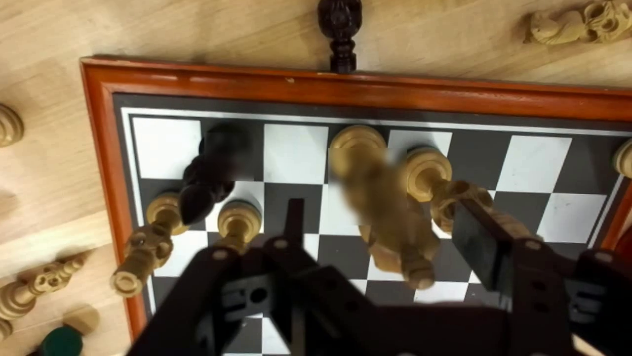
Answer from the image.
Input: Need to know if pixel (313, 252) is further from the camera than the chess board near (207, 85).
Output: yes
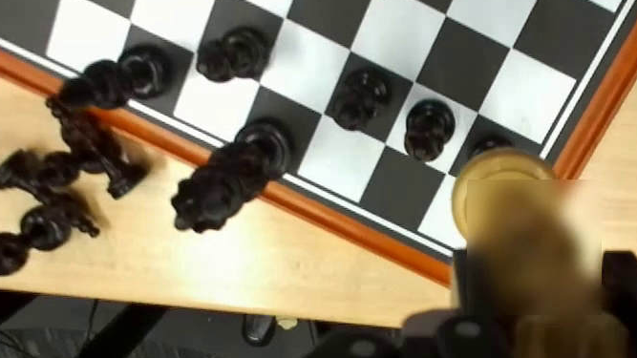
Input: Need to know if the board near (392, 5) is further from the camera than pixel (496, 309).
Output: yes
